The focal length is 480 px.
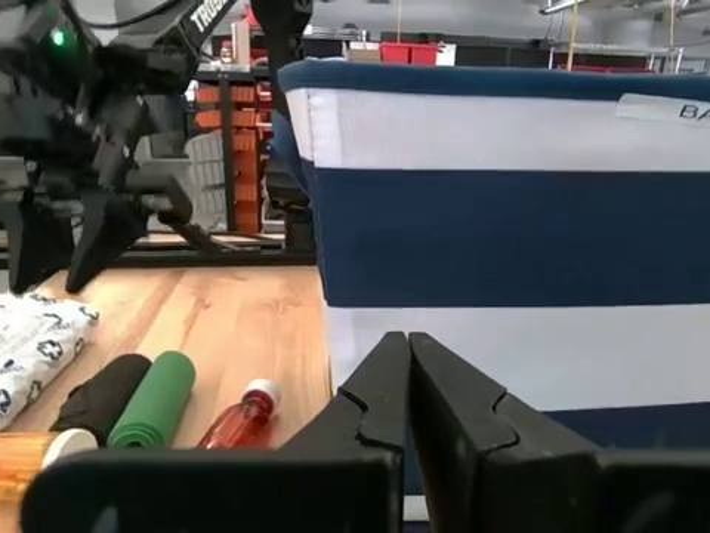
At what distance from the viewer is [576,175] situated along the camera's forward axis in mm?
184

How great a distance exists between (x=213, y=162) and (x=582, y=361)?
276.9 centimetres

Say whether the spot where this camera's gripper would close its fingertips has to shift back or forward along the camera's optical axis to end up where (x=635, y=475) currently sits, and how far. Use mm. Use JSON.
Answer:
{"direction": "back", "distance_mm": 75}

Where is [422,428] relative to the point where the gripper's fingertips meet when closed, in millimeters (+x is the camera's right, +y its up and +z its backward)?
(1, -10, 23)

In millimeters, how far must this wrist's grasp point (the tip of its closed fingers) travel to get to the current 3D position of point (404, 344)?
14

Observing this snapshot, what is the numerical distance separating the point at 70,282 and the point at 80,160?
0.318 ft

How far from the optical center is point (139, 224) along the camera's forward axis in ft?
1.294

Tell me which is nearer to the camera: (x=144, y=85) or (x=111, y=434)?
(x=111, y=434)

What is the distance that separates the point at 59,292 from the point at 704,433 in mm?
685

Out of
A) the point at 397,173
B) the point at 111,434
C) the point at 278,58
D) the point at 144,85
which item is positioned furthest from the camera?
the point at 278,58

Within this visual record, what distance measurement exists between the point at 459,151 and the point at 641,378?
0.435 feet

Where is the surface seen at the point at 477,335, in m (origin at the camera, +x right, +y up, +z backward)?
(0.052, -0.029, -0.202)

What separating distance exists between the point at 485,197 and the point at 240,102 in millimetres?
2591

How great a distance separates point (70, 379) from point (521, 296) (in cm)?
41.3

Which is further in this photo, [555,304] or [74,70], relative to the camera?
[74,70]

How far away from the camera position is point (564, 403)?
0.692 ft

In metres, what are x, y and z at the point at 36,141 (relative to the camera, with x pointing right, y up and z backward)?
(-0.234, 0.092, -0.348)

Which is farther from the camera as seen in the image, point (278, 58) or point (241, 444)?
point (278, 58)

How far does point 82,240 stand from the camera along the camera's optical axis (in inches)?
14.26

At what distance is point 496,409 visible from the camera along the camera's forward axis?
6.7 cm

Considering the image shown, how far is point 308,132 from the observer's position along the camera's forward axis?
0.571ft

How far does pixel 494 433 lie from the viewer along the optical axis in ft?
0.199

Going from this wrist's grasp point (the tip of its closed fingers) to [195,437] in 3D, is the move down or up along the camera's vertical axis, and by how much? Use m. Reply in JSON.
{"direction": "down", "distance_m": 0.112}

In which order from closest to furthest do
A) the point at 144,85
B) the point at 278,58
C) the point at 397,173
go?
the point at 397,173
the point at 144,85
the point at 278,58

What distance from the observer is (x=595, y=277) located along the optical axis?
7.79 inches

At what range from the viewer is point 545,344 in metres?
0.203

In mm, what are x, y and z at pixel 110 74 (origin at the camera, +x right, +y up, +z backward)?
(-219, 171, -425)
